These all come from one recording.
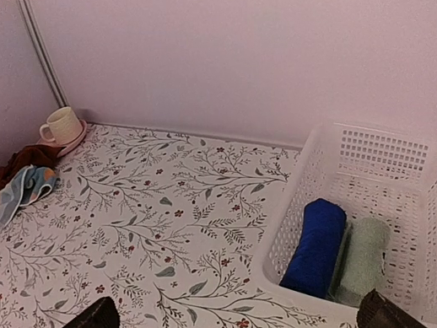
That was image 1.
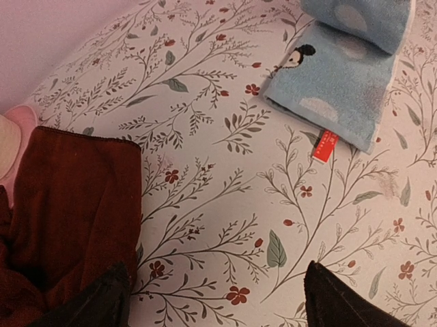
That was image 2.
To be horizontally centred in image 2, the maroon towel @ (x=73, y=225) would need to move right.
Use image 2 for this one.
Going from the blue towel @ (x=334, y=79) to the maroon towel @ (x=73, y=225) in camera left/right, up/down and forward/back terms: 28.7 cm left, 16.0 cm down and 1.3 cm back.
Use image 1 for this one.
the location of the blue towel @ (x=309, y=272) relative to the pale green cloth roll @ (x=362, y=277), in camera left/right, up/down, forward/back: 6.8 cm left, 1.0 cm up and 0.4 cm forward
